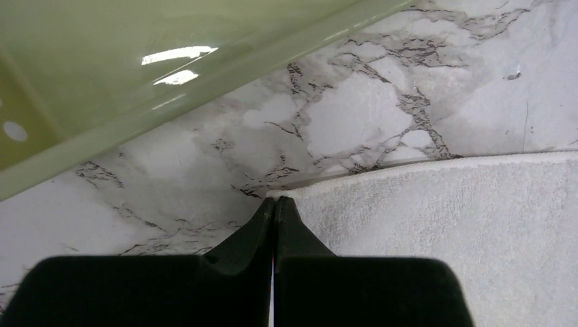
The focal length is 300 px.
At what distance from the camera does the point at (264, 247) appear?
Looks like 3.3 in.
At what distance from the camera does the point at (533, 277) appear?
Looks like 7.7 in.
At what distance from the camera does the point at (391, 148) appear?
Looks like 6.4 in.
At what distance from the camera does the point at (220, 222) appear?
Looks like 6.3 in.
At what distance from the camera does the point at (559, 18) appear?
Looks like 6.2 in.
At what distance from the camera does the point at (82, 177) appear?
Looks like 5.8 in.
